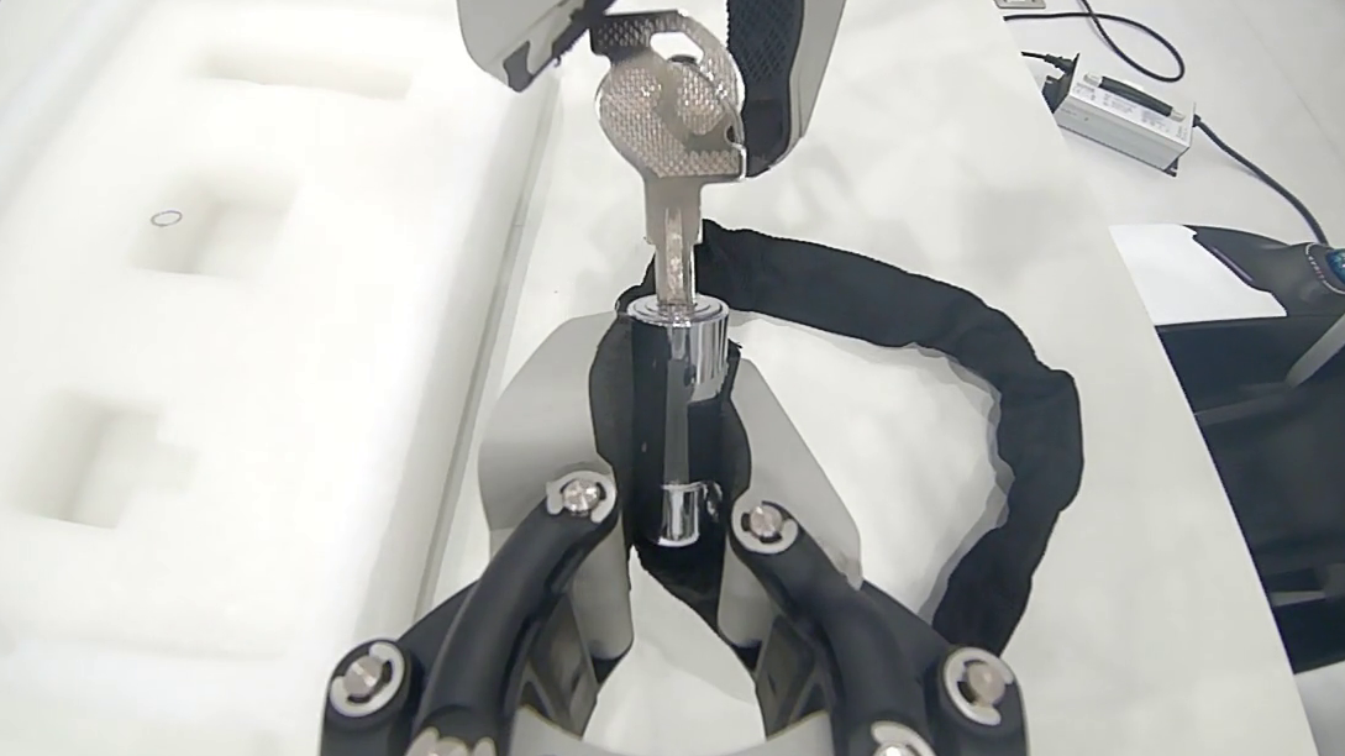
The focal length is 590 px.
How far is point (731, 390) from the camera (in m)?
0.118
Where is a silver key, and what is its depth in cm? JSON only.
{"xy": [668, 116], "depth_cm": 10.0}
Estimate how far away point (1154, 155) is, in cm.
107.9
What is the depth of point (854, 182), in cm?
29.1
